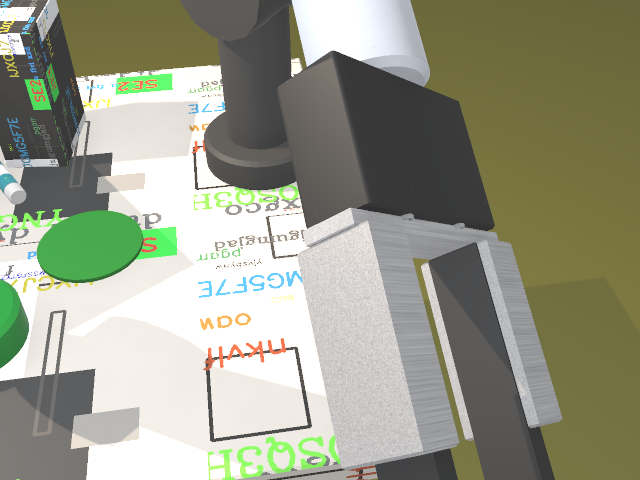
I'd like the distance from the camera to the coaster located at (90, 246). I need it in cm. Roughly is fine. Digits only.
68
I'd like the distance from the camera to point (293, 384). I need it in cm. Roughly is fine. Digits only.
56
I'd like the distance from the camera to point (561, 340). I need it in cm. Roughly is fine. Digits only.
141
